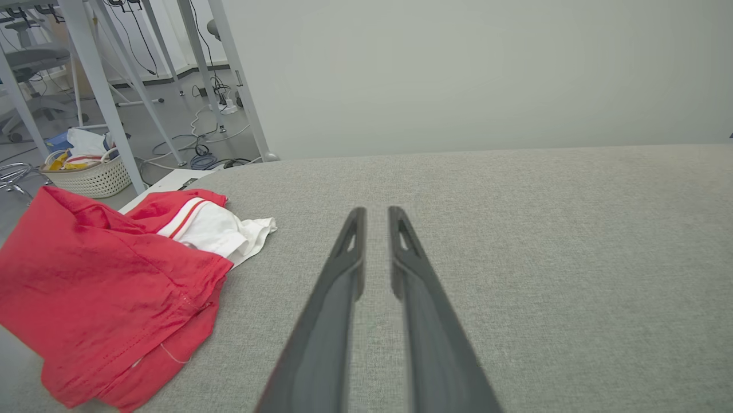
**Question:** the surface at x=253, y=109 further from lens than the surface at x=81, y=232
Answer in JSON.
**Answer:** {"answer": true}

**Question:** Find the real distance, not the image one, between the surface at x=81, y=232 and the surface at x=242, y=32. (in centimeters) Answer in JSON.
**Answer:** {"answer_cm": 51.8}

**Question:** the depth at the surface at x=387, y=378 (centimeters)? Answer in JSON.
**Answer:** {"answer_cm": 19.7}

